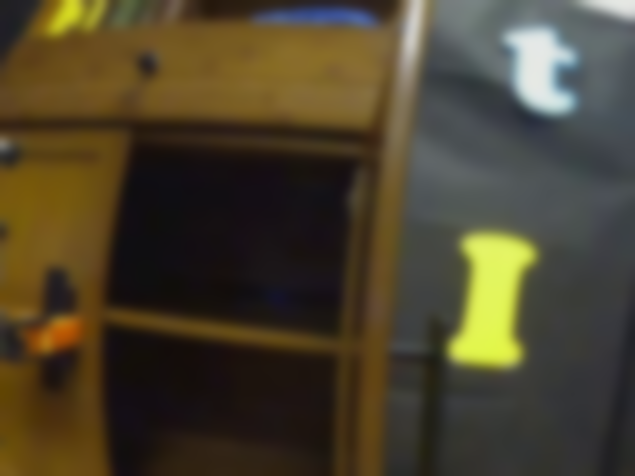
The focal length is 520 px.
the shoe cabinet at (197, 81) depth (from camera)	55.3cm
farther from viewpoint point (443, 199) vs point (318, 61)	point (443, 199)
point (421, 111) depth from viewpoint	111.0cm
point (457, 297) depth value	107.3cm
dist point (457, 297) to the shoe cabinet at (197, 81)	77.0cm
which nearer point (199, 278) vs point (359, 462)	point (359, 462)
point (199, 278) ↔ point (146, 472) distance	36.7cm
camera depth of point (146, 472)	70.8cm
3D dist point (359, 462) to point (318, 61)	46.7cm
